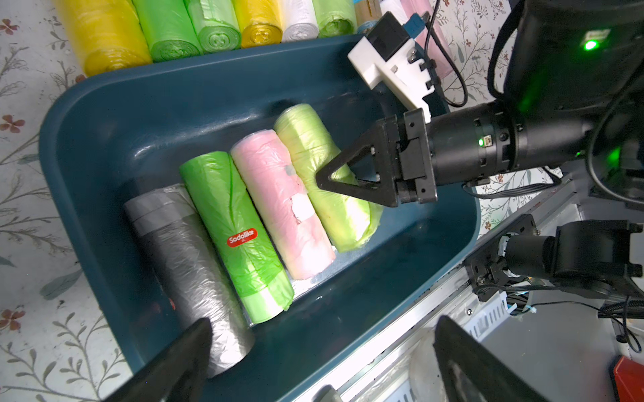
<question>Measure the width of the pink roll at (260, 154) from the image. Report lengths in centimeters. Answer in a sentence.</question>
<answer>I'd say 4.5cm.</answer>
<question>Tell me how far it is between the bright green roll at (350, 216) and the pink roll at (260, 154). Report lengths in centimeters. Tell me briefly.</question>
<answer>Roughly 9.8cm.</answer>
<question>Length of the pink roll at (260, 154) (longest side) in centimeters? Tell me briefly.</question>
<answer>Approximately 12.9cm.</answer>
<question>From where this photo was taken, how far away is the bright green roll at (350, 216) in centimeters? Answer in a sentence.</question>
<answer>It's roughly 21.5cm from the lens.</answer>
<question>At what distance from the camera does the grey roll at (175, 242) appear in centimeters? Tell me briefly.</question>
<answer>Roughly 17.5cm from the viewpoint.</answer>
